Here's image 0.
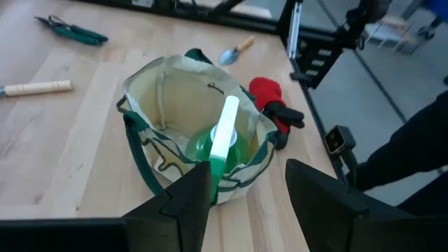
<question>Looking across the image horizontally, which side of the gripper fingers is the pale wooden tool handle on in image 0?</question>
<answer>left</answer>
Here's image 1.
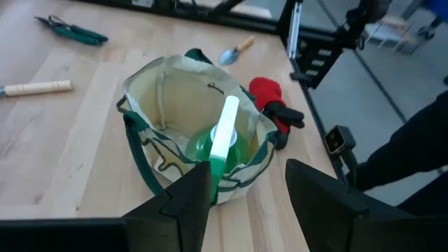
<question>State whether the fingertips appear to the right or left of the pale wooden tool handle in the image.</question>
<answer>right</answer>
